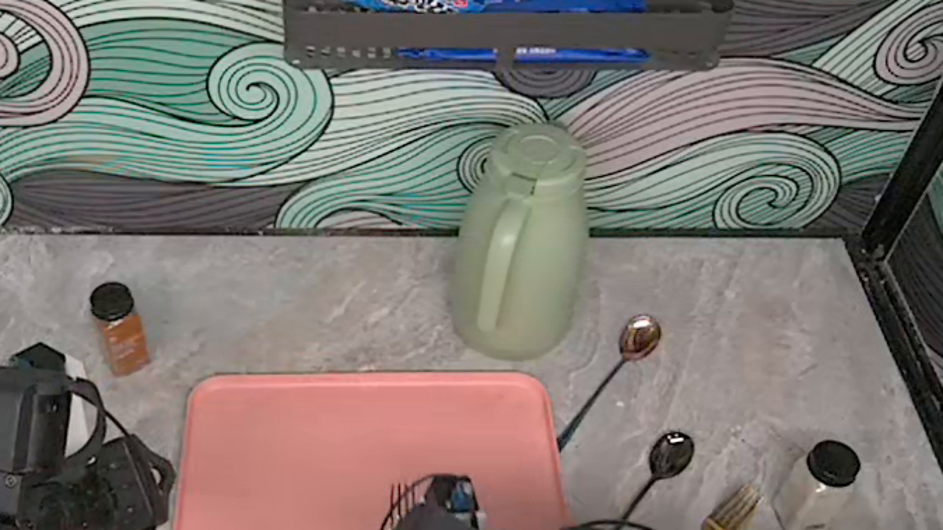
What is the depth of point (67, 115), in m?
1.154
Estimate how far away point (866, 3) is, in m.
1.045
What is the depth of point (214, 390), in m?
1.082
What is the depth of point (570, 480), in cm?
102.0
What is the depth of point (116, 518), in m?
0.685
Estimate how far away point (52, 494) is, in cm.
63.1
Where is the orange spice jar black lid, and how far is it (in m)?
(112, 301), 1.040 m
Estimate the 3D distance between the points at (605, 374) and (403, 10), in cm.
45.2
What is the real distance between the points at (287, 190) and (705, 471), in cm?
57.1
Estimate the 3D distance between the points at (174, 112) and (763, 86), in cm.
65.8
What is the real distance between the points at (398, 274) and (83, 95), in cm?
41.1
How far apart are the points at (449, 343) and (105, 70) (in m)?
0.481
